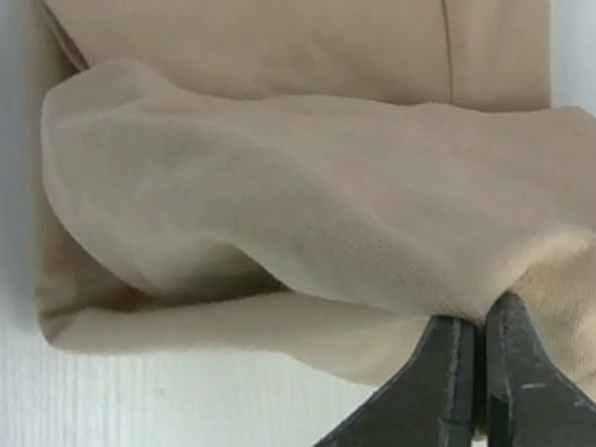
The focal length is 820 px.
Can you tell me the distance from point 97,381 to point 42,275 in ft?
0.148

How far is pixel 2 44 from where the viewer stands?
29.8cm

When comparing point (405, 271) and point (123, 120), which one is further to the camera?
point (123, 120)

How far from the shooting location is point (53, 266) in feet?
0.963

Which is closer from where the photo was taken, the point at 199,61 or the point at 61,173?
the point at 61,173

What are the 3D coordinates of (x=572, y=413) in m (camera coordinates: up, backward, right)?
(-0.021, -0.085, 0.029)

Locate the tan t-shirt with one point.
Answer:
(303, 207)

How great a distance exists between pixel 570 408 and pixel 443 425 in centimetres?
1.5

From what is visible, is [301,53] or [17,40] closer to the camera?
[17,40]

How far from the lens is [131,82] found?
272mm

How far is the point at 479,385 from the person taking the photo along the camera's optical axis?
0.104m

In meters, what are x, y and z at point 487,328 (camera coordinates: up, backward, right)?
(-0.016, -0.120, 0.028)

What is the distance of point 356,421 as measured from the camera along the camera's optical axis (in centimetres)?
9.0

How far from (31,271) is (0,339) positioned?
0.93 inches

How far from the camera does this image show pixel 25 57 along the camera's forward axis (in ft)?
0.978

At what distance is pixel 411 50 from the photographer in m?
0.378

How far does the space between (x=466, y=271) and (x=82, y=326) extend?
0.182 meters

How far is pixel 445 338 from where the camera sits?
11.4cm
